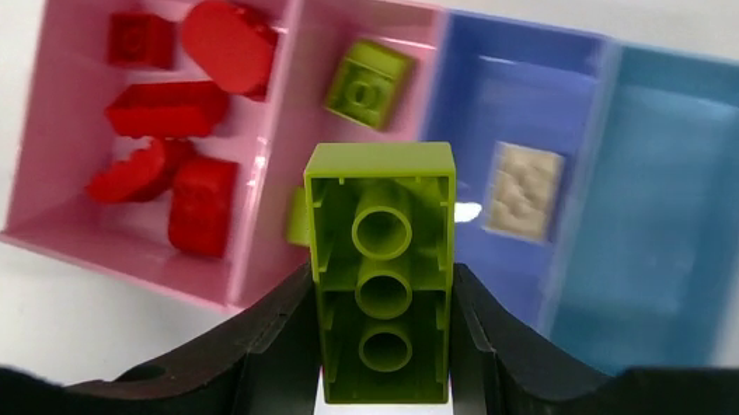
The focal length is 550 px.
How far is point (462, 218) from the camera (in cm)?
31.7
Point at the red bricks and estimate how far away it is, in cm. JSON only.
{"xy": [171, 107], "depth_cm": 31.9}
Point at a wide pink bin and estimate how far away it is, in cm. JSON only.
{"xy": [70, 152], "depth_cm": 33.5}
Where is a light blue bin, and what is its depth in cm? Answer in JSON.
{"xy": [678, 208], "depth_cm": 29.2}
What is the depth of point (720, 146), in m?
0.286
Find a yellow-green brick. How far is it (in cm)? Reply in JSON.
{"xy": [379, 271], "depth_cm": 12.2}
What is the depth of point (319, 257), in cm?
12.3
